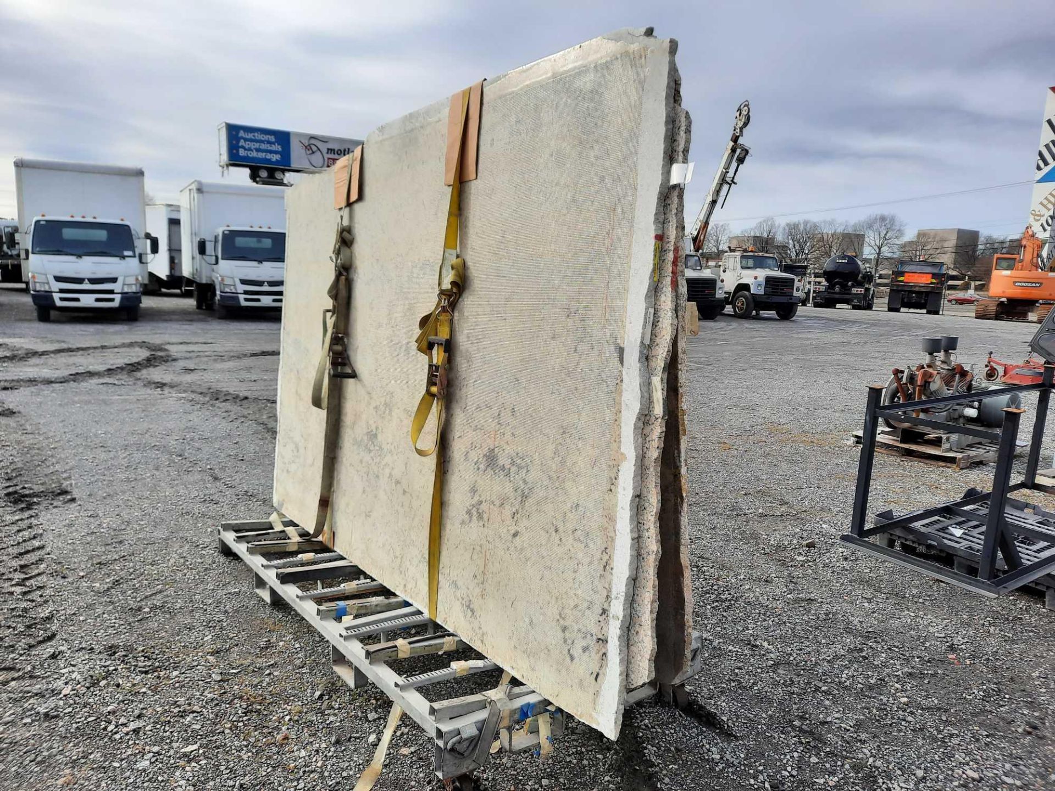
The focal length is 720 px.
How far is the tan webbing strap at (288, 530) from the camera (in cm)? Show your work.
Endpoints: (269, 515), (299, 540)
True size ≈ 18.6 cm
Size in the image = sqrt((299 - 269)^2 + (540 - 515)^2) = 39 px
Distance from the camera = focal length * true size / size in the image = 720 * 18.6 / 39 = 343.4 cm
